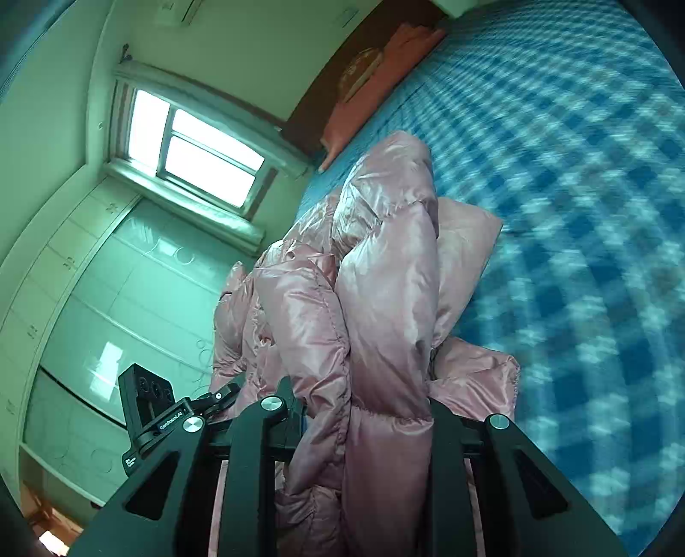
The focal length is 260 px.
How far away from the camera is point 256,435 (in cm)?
6.4

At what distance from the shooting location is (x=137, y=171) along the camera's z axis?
1876mm

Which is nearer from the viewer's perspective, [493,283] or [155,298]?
[493,283]

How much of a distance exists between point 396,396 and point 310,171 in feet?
6.106

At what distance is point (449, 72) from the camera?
384 mm

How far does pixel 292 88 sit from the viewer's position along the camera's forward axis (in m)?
1.379

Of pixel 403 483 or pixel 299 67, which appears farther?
pixel 299 67

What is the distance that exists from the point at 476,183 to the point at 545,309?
13.6cm

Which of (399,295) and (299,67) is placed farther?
(299,67)

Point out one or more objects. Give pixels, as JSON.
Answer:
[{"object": "black mounting bracket", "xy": [169, 422]}]

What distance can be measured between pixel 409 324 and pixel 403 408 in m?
0.026

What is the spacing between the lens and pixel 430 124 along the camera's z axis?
13.53 inches

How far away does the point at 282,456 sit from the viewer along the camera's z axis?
0.066 metres

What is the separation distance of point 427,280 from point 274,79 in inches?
77.03

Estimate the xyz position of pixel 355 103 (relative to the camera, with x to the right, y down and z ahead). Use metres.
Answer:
(0.041, -0.887, 1.051)

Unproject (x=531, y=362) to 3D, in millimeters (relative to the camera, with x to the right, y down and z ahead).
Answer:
(88, 36, 100)

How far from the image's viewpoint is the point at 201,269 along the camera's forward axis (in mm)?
2272

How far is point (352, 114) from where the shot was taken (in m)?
1.085
